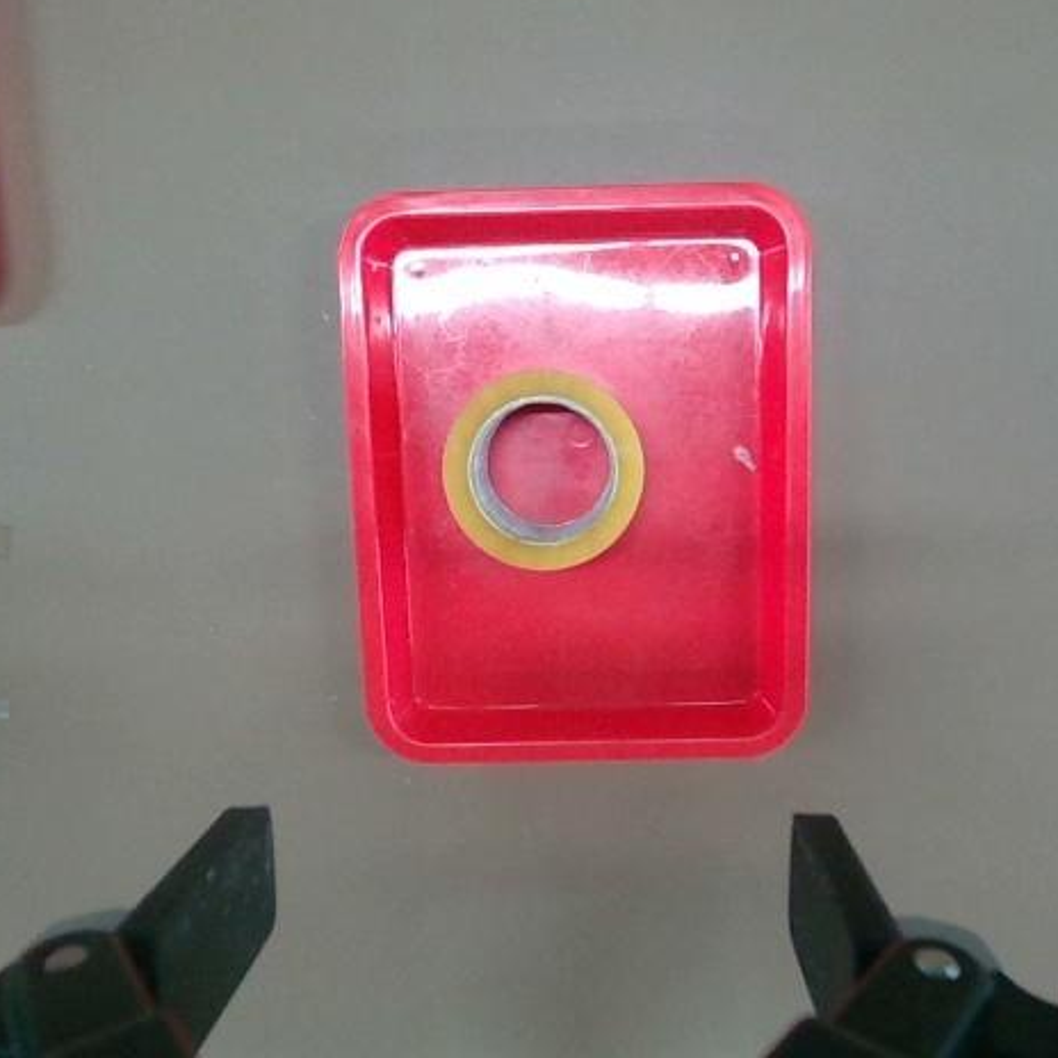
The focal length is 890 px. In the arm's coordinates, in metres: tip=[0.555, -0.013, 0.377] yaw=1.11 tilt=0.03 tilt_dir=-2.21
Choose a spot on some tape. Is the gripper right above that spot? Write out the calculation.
Tape: pixel (543, 552)
Going straight down, the gripper lands at: (588, 556)
Gap right in the picture ~ -0.025 m
Gap up in the picture ~ 0.001 m
Picture right, in the arm's axes = (cos(yaw), sin(yaw)) = (cos(1.11), sin(1.11)) = (0.445, 0.896)
Picture up, in the arm's axes = (-sin(yaw), cos(yaw)) = (-0.896, 0.445)
Move = gap right * picture right + gap up * picture up = -0.025 * (0.445, 0.896) + 0.001 * (-0.896, 0.445) = (-0.012, -0.022) m
New position = tip + move = (0.555, -0.013) + (-0.012, -0.022) = (0.543, -0.035) m
Distance to move = sqrt((-0.012)**2 + (-0.022)**2) = 0.025 m
Lined up (within 0.02 m)? 0.025 >= 0.02, so no
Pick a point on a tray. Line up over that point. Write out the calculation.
Tray: pixel (753, 625)
Going straight down, the gripper lands at: (588, 556)
Gap right in the picture ~ 0.099 m
Gap up in the picture ~ -0.054 m
Picture right, in the arm's axes = (cos(yaw), sin(yaw)) = (cos(1.11), sin(1.11)) = (0.445, 0.896)
Picture up, in the arm's axes = (-sin(yaw), cos(yaw)) = (-0.896, 0.445)
Move = gap right * picture right + gap up * picture up = 0.099 * (0.445, 0.896) + (-0.054) * (-0.896, 0.445) = (0.092, 0.065) m
New position = tip + move = (0.555, -0.013) + (0.092, 0.065) = (0.647, 0.052) m
Distance to move = sqrt(0.092**2 + 0.065**2) = 0.113 m
Lined up already (within 0.02 m)? 0.113 >= 0.02, so no
